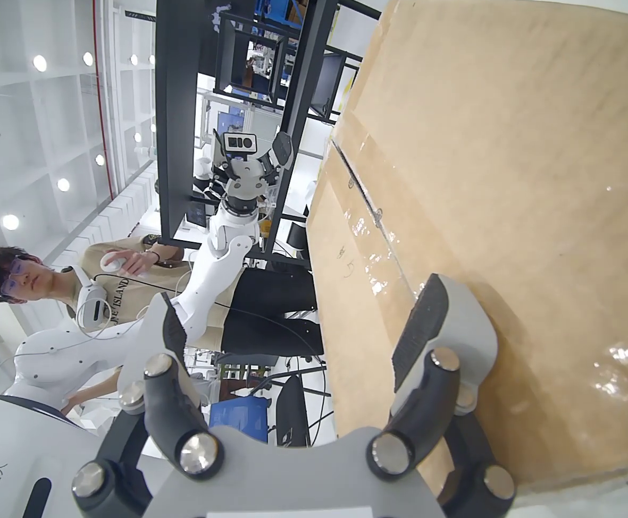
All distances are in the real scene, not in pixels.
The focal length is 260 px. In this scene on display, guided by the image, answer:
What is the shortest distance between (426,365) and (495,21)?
0.143 metres

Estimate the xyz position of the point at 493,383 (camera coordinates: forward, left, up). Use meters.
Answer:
(0.088, -0.064, -0.045)

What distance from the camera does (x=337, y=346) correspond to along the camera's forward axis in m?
0.209

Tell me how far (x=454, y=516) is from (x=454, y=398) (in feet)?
0.084

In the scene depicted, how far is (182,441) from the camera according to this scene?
0.057 metres

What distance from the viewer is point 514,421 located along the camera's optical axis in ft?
0.260

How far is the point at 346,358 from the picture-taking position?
0.625 feet

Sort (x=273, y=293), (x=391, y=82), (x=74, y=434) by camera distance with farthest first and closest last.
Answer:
(x=273, y=293) > (x=74, y=434) > (x=391, y=82)

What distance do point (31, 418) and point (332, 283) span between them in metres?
0.479

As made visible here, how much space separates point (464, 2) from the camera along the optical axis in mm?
120

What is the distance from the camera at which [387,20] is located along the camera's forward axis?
0.199 meters

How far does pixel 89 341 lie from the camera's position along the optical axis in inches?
17.87

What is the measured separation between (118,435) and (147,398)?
0.013m

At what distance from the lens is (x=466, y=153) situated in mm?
104

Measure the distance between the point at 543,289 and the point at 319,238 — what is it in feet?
0.728

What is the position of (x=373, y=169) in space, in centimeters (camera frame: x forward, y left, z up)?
(18.3, -4.2, 6.2)

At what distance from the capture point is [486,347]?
7.4 centimetres

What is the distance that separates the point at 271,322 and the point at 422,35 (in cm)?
92.3

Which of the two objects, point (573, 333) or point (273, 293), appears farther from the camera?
point (273, 293)

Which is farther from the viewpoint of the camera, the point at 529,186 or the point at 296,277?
the point at 296,277

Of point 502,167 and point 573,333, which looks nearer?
point 573,333

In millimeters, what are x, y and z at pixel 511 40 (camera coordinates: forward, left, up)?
(93, -77, 85)

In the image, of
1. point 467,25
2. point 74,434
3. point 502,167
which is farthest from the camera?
point 74,434
